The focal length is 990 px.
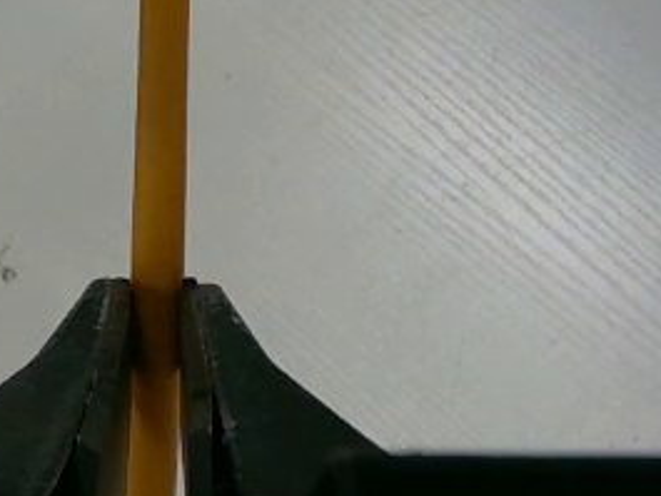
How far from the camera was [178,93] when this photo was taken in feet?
0.442

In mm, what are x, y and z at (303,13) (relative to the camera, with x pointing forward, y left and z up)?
(426, 12, 102)

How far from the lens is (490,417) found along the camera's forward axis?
1.218 feet

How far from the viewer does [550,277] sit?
14.99 inches

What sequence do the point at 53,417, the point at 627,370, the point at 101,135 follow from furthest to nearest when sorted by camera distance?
the point at 101,135 > the point at 627,370 > the point at 53,417

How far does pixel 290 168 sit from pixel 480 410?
0.392ft

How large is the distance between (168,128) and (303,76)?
288mm

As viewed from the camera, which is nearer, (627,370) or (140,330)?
(140,330)

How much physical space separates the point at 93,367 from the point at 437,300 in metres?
0.289

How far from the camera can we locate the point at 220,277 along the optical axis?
1.318 feet

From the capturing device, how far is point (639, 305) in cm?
37.3

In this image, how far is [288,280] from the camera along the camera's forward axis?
396mm

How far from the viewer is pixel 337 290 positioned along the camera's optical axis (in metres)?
0.392

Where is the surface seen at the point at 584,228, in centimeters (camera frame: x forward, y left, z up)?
(38.3, -9.2, 0.8)

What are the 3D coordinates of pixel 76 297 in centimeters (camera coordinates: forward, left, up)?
(41.0, 10.8, -2.2)

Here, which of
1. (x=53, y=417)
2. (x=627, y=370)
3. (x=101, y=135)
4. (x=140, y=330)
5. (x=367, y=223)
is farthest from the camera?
(x=101, y=135)

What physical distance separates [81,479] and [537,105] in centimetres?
34.0

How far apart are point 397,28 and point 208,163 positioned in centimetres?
9.7

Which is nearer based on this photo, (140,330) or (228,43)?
(140,330)

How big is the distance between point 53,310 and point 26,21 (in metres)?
0.145

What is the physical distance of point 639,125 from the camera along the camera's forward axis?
1.278 feet

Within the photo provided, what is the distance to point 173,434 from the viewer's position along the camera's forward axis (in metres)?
0.147

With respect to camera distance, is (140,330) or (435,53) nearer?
(140,330)
